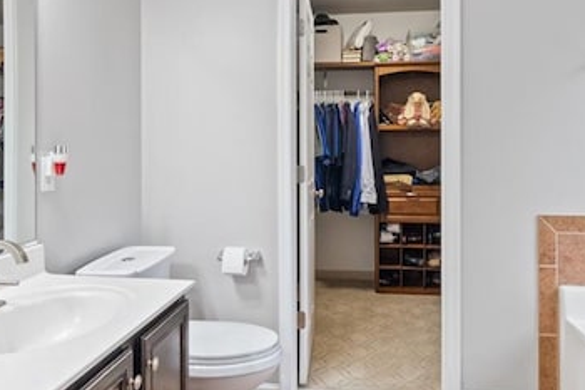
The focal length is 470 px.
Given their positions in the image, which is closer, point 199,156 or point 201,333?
point 201,333

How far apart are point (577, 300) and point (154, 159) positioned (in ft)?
6.59

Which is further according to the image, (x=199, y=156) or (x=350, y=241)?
(x=350, y=241)

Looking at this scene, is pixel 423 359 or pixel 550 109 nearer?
pixel 550 109

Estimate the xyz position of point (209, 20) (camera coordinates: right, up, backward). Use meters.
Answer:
(-0.40, 0.84, -2.22)

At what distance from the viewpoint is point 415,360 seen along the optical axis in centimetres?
271

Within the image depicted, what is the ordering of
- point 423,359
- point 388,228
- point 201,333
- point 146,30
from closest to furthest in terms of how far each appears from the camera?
point 201,333
point 146,30
point 423,359
point 388,228

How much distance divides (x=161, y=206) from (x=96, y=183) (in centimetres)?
44

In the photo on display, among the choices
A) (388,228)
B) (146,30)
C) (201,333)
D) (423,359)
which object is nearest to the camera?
(201,333)

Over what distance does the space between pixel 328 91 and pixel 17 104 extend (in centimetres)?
281

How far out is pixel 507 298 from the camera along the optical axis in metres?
2.13

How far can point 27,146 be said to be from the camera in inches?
60.8

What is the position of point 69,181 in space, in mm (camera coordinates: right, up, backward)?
(-832, 55, -1776)

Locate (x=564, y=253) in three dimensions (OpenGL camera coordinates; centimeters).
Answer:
(118, -25, -206)

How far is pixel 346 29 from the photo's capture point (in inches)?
153

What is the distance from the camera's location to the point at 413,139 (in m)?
4.03

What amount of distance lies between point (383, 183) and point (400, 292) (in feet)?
2.98

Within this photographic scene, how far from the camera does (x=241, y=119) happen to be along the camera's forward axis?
87.8 inches

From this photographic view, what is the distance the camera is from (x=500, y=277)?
6.96 feet

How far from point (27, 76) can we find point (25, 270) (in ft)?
2.06

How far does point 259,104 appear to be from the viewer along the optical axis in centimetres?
221

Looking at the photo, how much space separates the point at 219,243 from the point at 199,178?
0.33m

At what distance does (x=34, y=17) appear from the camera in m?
1.53
